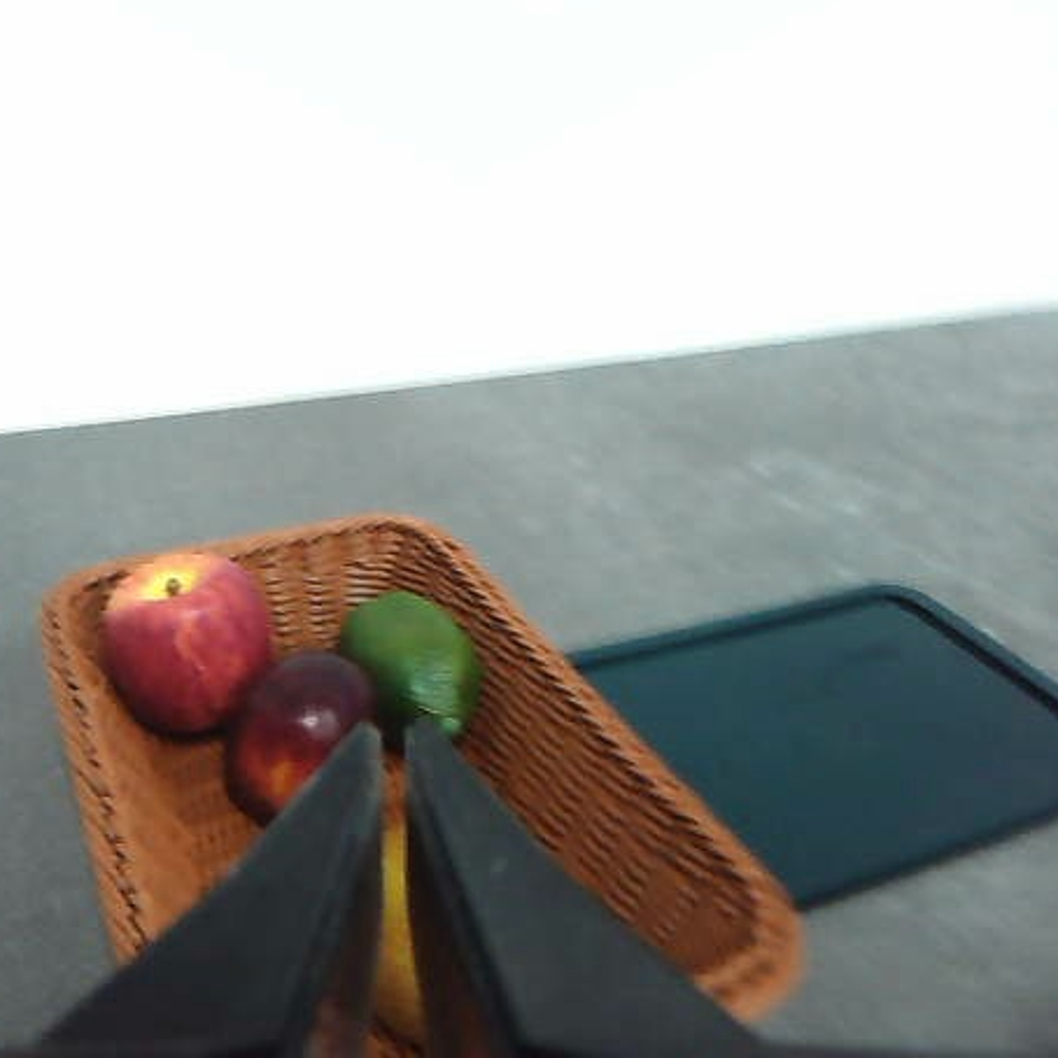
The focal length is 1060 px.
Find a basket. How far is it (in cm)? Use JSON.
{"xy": [609, 812], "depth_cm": 38.6}
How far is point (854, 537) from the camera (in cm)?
66.3
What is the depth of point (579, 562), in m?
0.62
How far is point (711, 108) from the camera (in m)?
0.84
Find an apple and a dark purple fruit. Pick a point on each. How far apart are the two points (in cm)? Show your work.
Apple: pixel (185, 639), depth ≈ 42.8 cm
Dark purple fruit: pixel (297, 718), depth ≈ 39.7 cm
Difference across the image ≈ 5.5 cm
Depth difference = 42.8 - 39.7 = 3.1 cm
Total distance = √(difference across the image² + depth difference²) = √(5.5² + 3.1²) = 6.3 cm
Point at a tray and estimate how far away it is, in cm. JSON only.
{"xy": [842, 732], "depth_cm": 49.4}
